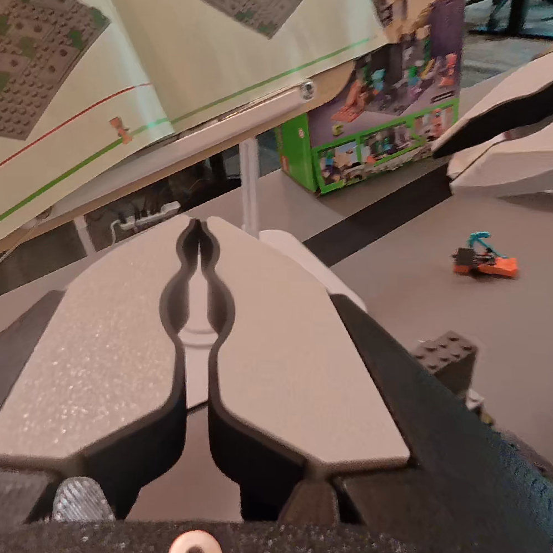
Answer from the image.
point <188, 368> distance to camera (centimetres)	34.6
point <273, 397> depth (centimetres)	7.5
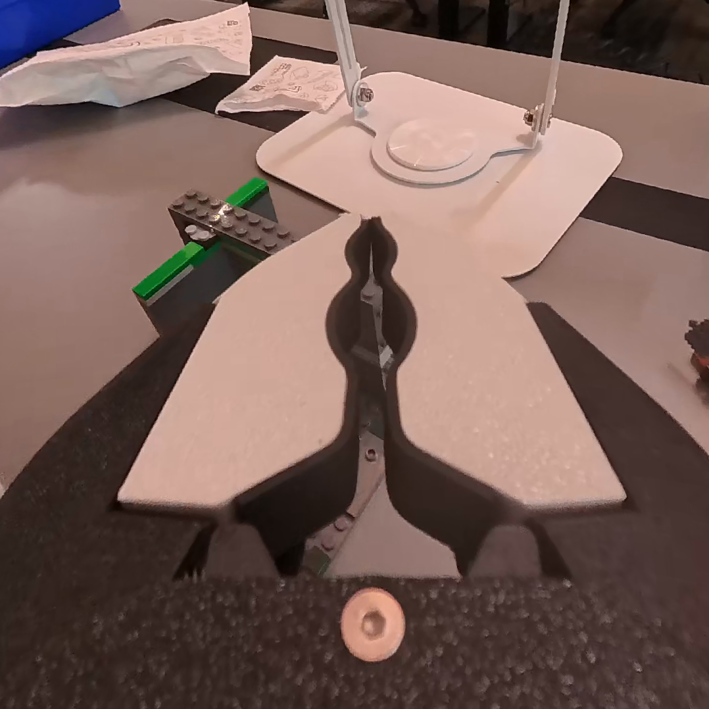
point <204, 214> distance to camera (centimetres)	22.7
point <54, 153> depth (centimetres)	41.4
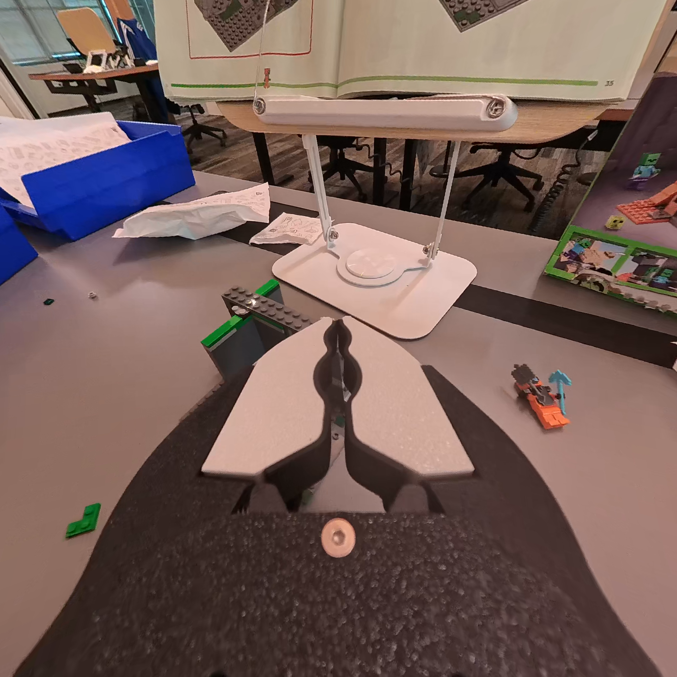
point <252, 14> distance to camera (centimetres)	23.6
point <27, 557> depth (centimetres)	18.0
